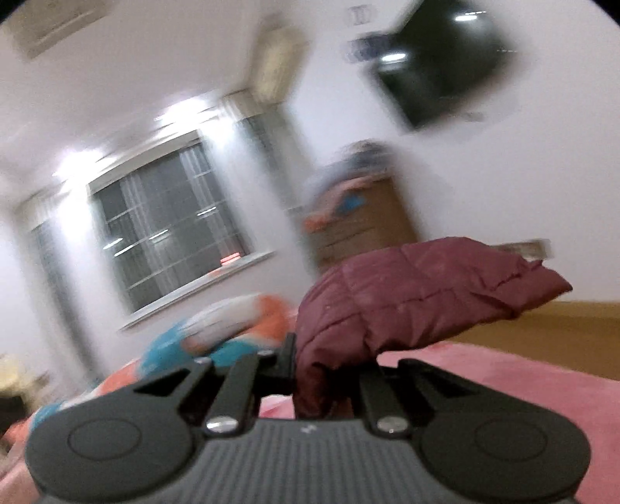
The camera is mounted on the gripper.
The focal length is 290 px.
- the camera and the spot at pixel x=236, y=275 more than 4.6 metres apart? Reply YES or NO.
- NO
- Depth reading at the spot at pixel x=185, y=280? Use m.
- Approximately 2.28 metres.
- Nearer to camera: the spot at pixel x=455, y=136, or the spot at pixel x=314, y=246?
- Closer: the spot at pixel x=455, y=136
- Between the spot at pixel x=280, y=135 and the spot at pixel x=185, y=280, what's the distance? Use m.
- The distance is about 1.49 metres.
